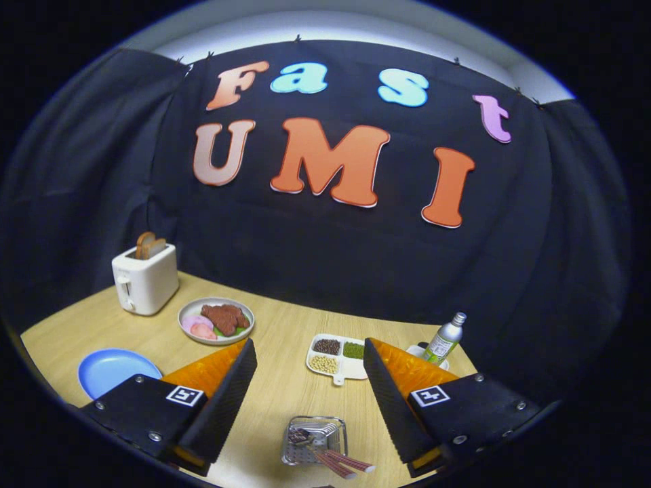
(1) Tell me which of the small bottle at (445,339) and the wooden counter at (280,339) is more distant from the lens. Reply in plain English.
Solution: I think the wooden counter.
(2) Find the depth of the white toaster at (146,278). [meters] Reply in plain English.
Solution: Close to 0.399m.
(3) what is distance of pixel (283,246) to the camera
[meters] Reply in plain English.
Solution: Looks like 0.701m.
(4) Which one's nearer, pixel (142,273) or pixel (386,169)? Reply in plain English.
Solution: Pixel (142,273) is closer to the camera.
(5) Is pixel (400,137) farther from the camera than pixel (384,375), or is it the other way around? Reply in plain English.
Solution: Pixel (400,137), I'd say.
(6) How far is pixel (341,221) from me, looking through this camera? [meters] Reply in plain English.
Solution: Around 0.651m.
(7) From the white toaster at (146,278), how far is the small bottle at (445,339)? [meters] Reply in plain English.
Solution: Just about 0.678m.
